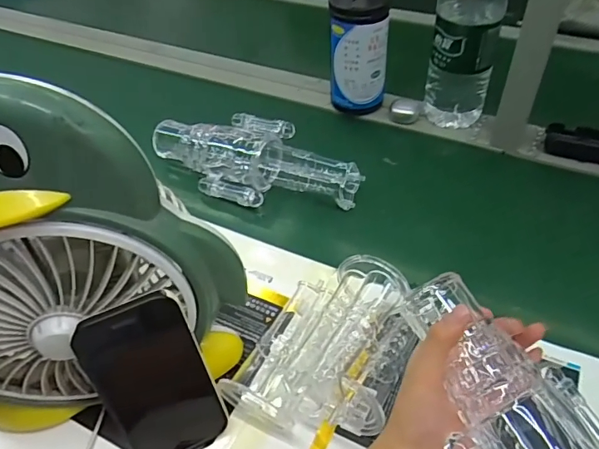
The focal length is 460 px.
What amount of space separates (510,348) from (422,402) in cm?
7.5

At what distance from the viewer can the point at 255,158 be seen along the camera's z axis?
60.4 centimetres

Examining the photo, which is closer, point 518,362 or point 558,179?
point 518,362

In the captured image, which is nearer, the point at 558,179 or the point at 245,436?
the point at 245,436

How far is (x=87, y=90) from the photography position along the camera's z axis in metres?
1.04

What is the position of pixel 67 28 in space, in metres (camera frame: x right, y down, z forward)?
(-0.536, -0.455, 1.108)

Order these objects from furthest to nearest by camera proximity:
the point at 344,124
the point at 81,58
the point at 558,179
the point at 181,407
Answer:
1. the point at 81,58
2. the point at 344,124
3. the point at 558,179
4. the point at 181,407

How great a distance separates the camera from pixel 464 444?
11.18 inches

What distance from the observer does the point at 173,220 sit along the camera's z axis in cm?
35.0

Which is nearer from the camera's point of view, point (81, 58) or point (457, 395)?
point (457, 395)

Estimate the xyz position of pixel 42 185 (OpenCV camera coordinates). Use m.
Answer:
(-0.156, -0.024, 0.291)

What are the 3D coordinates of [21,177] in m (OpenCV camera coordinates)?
(-0.165, -0.028, 0.284)

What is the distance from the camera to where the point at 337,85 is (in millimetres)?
726

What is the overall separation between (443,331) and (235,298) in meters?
0.18

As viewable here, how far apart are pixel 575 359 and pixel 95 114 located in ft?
1.47

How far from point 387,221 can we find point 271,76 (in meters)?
0.35

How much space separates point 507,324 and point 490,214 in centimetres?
44.3

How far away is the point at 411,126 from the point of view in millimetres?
729

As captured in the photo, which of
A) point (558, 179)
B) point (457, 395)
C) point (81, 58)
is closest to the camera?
point (457, 395)

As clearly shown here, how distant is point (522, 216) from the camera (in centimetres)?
71.5

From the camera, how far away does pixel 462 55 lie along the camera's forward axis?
62.2 cm

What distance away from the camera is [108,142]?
30.0cm

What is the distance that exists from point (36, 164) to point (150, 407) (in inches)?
10.78
